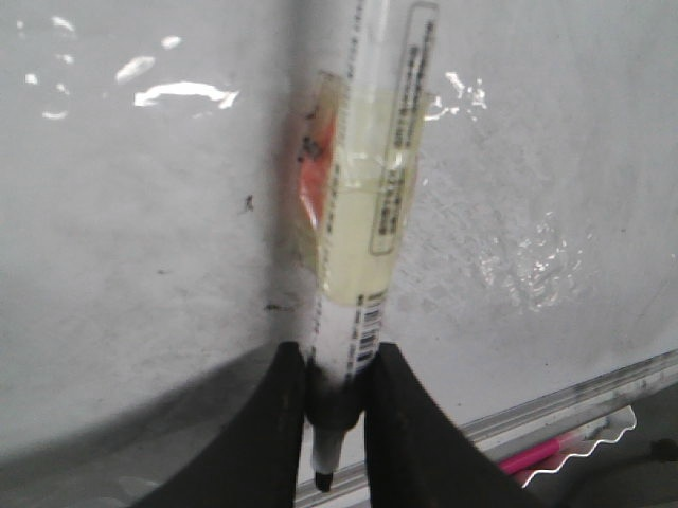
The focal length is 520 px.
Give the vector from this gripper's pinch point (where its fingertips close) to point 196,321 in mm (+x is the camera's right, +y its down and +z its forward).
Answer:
(-31, -14, -2)

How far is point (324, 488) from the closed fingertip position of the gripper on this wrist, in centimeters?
3.1

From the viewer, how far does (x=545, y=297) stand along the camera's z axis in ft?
0.61

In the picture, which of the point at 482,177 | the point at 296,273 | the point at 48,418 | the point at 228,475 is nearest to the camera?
the point at 228,475

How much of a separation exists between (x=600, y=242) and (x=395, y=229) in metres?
0.13

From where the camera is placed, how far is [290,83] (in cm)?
10.7

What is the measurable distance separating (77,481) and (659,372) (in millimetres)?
263

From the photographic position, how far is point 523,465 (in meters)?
0.40

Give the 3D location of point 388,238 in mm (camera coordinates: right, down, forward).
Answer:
(9, 1, 93)

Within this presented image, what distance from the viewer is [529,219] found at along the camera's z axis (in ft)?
0.55

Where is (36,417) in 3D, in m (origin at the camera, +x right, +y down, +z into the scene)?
(-0.059, 0.036, 0.102)

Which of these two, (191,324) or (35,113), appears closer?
(35,113)

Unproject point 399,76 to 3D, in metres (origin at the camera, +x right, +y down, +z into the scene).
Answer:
(0.009, -0.025, 0.082)

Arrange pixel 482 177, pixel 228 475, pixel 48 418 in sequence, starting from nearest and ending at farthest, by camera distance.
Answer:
pixel 228 475
pixel 48 418
pixel 482 177

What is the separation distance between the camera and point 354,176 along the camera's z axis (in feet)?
0.29

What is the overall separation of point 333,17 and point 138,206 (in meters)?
0.05

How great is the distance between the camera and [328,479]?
0.12 meters

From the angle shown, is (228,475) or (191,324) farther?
(191,324)

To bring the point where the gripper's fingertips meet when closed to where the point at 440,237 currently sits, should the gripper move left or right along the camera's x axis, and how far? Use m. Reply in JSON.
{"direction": "right", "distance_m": 0.029}

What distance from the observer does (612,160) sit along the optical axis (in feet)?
0.59

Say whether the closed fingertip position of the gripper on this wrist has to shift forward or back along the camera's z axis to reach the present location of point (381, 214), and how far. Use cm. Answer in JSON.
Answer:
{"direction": "back", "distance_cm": 2.6}

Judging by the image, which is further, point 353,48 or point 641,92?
point 641,92

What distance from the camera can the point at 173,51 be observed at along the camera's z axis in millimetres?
93

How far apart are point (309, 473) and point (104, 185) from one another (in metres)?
0.10

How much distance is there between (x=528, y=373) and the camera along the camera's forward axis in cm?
19.9

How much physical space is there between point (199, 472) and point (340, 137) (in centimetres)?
5.4

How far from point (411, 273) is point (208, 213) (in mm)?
63
